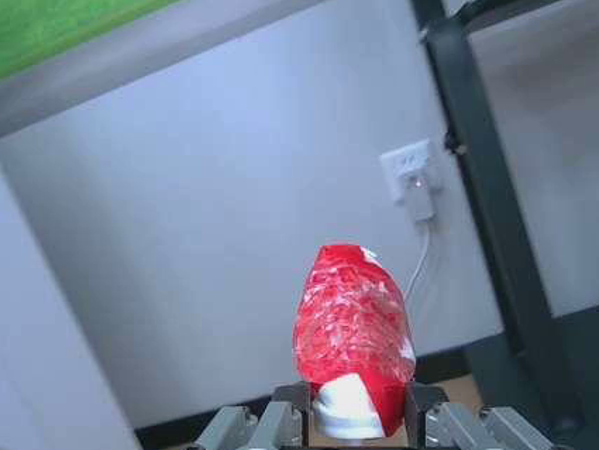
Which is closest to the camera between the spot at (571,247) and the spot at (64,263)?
spot at (571,247)

